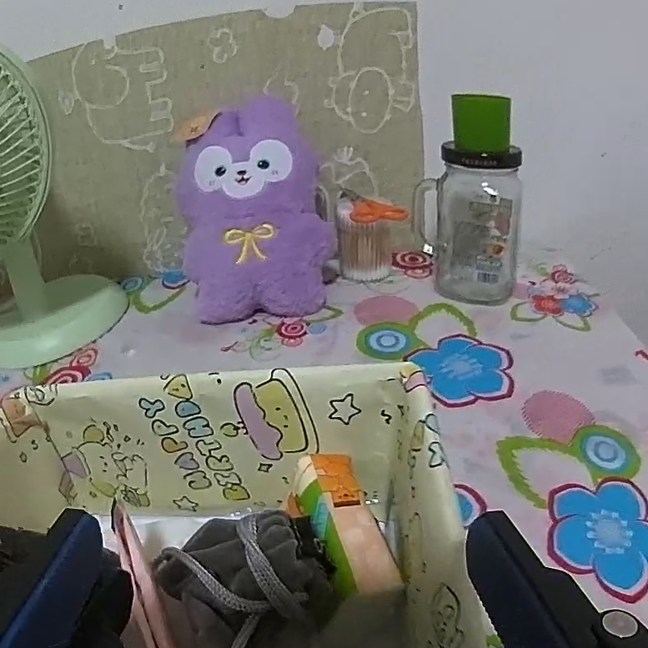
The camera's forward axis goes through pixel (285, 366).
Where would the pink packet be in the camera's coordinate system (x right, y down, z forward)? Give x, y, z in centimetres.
(-4.8, 7.8, 16.7)

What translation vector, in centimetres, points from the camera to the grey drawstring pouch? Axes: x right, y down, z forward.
(-1.0, 6.0, 16.6)

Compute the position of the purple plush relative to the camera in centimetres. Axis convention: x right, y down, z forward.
(-2.8, -13.4, 43.1)

